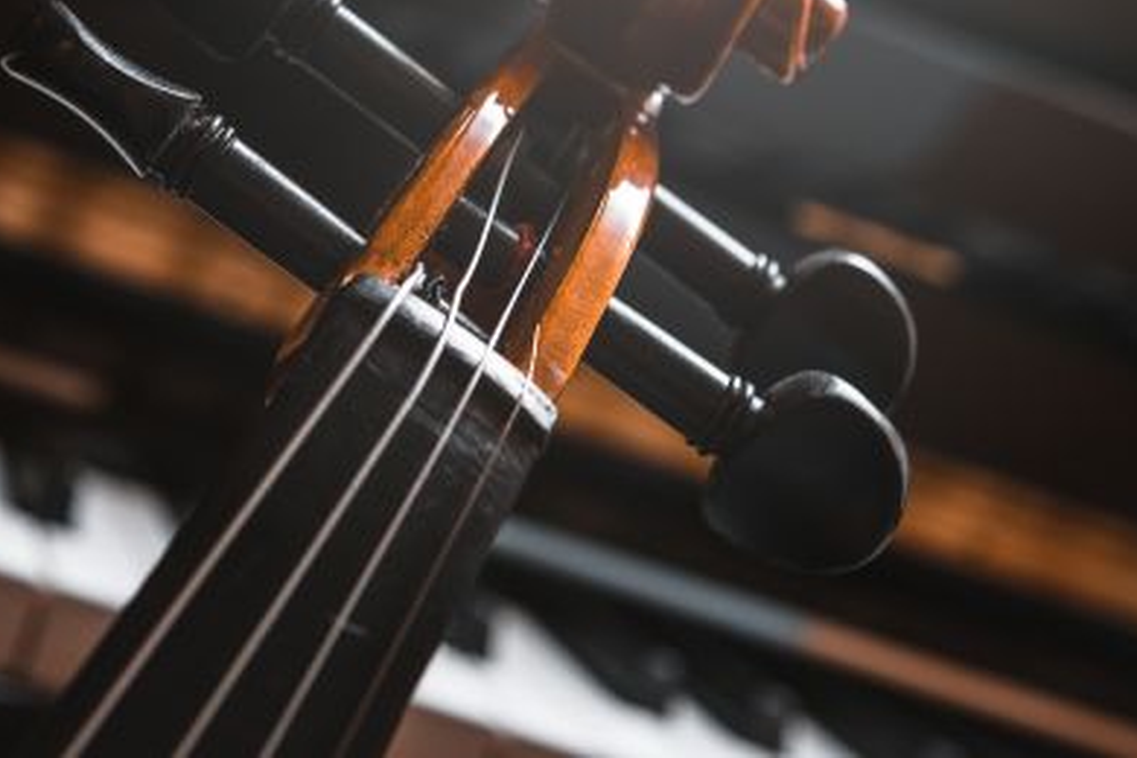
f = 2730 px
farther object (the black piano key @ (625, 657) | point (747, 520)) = black piano key @ (625, 657)
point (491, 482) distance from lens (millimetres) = 302
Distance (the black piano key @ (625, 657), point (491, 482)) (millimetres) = 202
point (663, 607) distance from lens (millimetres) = 513
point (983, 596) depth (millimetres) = 515
